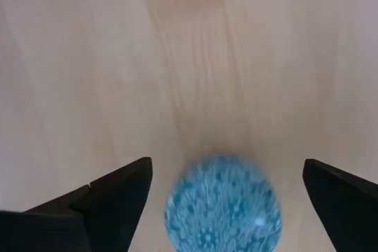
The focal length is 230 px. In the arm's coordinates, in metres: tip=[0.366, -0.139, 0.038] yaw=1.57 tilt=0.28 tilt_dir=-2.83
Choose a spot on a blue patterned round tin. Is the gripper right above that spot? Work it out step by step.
Blue patterned round tin: at (223, 205)
Going straight down, the gripper lands at: (226, 159)
Gap right in the picture ≈ -0.001 m
Gap up in the picture ≈ -0.022 m
Picture right, in the arm's axes = (cos(yaw), sin(yaw)) = (cos(1.57), sin(1.57)) = (0.001, 1.000)
Picture up, in the arm's axes = (-sin(yaw), cos(yaw)) = (-1.000, 0.001)
Move = gap right × picture right + gap up × picture up = -0.001 × (0.001, 1.000) + (-0.022) × (-1.000, 0.001) = (0.022, -0.001) m
New position = tip + move = (0.366, -0.139) + (0.022, -0.001) = (0.388, -0.140) m
Length of the move = √(0.022² + (-0.001)²) = 0.022 m
Lined up (within 0.02 m)? 0.022 ≥ 0.02, so no
